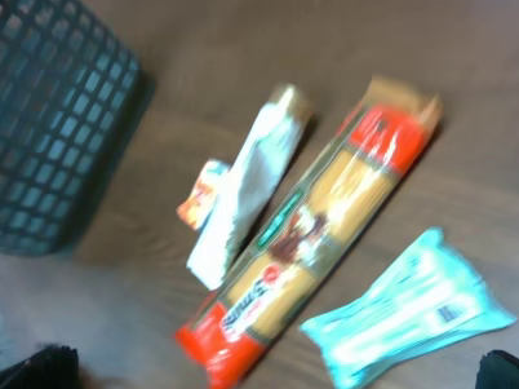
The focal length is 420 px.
<question>In a left-right mirrored copy of the photo, which side of the small teal packet located at (426, 305) is the gold cap located at (288, 97) on, left or right?
A. left B. right</question>
<answer>B</answer>
<question>In the picture, is moving to the small teal packet located at (426, 305) from the centre a move away from or towards the left edge?
A. towards B. away from</question>
<answer>B</answer>
